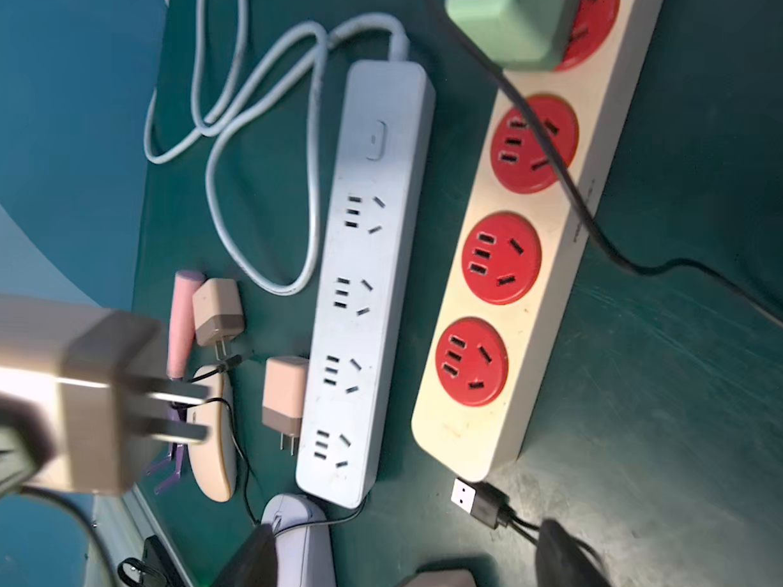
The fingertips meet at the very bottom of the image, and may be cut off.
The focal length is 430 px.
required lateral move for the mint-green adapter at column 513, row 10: Right.
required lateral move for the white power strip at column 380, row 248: Left.
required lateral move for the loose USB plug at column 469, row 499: Right.
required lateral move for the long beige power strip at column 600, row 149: Right.
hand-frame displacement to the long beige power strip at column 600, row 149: Right 3 in, up 3 in, forward 4 in.
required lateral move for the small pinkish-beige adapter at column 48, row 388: Left.
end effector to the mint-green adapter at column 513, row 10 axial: 4 in.
